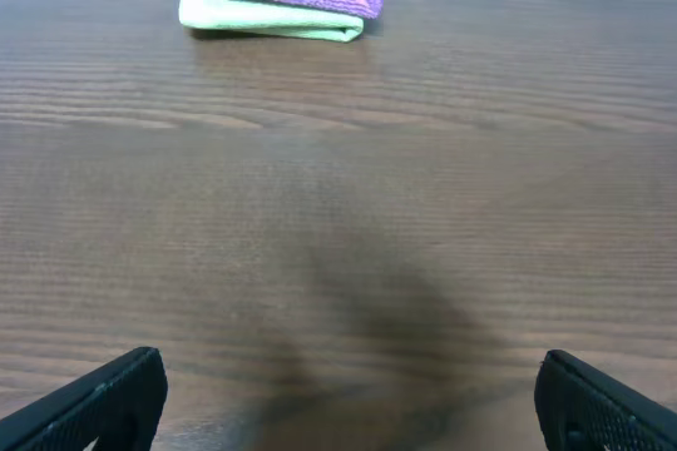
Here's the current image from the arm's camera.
what's the forward distance to the green cloth located at (263, 23) from the fingertips along the tool axis
a. 31.1 centimetres
b. 19.6 centimetres
c. 49.2 centimetres
a
Is the green cloth located at (263, 23) on the left or right of the gripper as seen in the photo?
a. left
b. right
a
